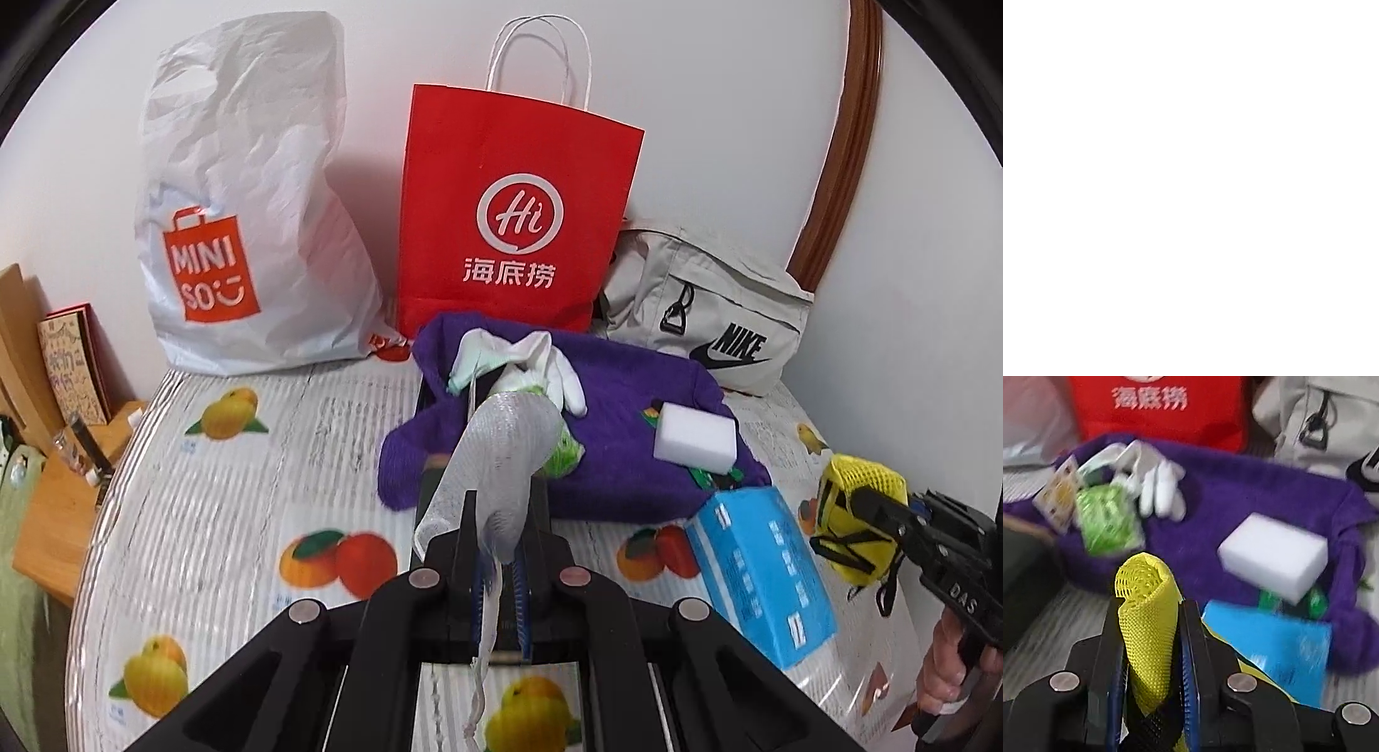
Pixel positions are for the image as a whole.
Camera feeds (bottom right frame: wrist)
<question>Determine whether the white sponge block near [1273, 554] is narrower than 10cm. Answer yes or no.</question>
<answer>yes</answer>
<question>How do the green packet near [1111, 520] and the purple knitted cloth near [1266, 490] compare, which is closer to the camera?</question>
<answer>the green packet</answer>
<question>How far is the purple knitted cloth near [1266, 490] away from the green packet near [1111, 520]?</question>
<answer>18cm</answer>
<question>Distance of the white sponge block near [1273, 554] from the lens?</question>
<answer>29cm</answer>
